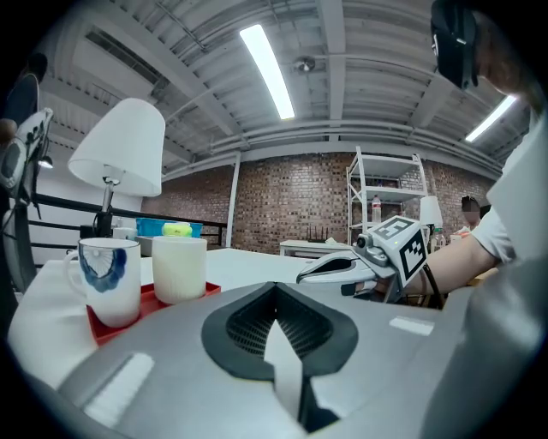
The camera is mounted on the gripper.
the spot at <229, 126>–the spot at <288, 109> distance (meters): 1.28
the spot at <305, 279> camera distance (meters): 0.16
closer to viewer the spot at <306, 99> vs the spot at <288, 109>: spot at <288, 109>
